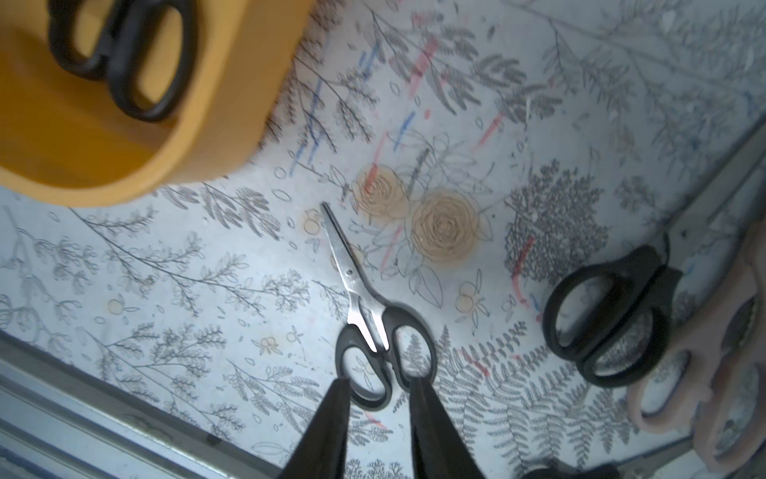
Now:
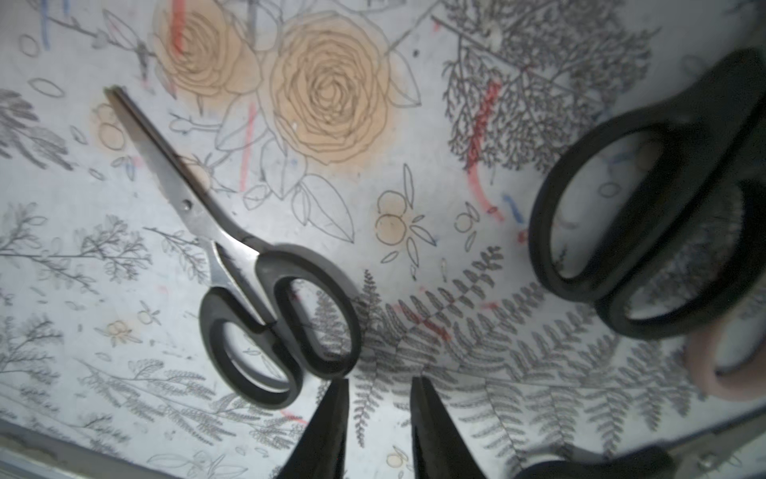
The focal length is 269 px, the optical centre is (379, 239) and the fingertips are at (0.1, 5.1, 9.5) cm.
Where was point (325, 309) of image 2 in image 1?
[414, 346]
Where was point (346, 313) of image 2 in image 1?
[431, 352]
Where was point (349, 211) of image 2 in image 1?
[442, 289]
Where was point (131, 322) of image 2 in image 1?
[280, 339]
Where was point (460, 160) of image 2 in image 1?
[509, 272]
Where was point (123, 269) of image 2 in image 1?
[288, 303]
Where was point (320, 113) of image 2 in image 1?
[437, 235]
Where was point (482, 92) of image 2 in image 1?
[525, 240]
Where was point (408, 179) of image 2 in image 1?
[479, 277]
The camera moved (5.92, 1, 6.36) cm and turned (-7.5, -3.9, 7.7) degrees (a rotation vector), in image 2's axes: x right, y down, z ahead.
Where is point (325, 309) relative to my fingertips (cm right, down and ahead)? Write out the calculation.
Match in image 1: (414, 346)
Lens distortion: small
With the camera's turn undone = (414, 346) rotated by (7.5, 3.9, -7.7) degrees = (442, 302)
Disparity in x = 442 - 325 = 117 px
Pixels from centre = 442 - 379 = 63 px
Depth = (focal length · move right - pixels from centre · move ahead) / disparity = (269 · 5.92 - 63 · 6.36) / 117 = (1592.48 - 400.68) / 117 = 1191.8 / 117 = 10.2 cm
Right of the camera ≈ -2.0 cm
Down from the camera ≈ 2.5 cm
From the fingertips = (right, down, depth) - fingertips = (-2.0, 2.5, 10.2) - (0.1, 5.1, 9.5) = (-2.1, -2.6, 0.7) cm
Between the fingers? no
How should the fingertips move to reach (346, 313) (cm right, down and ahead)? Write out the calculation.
Match in image 1: (431, 352)
Lens distortion: small
With the camera's turn undone = (431, 352) rotated by (7.5, 3.9, -7.7) degrees = (460, 305)
Disparity in x = 460 - 346 = 114 px
Pixels from centre = 460 - 379 = 81 px
Depth = (focal length · move right - pixels from centre · move ahead) / disparity = (269 · 5.92 - 81 · 6.36) / 114 = (1592.48 - 515.16) / 114 = 1077.32 / 114 = 9.5 cm
Right of the camera ≈ -1.1 cm
Down from the camera ≈ 2.4 cm
From the fingertips = (right, down, depth) - fingertips = (-1.1, 2.4, 9.5) - (0.1, 5.1, 9.5) = (-1.2, -2.7, 0.0) cm
Between the fingers? no
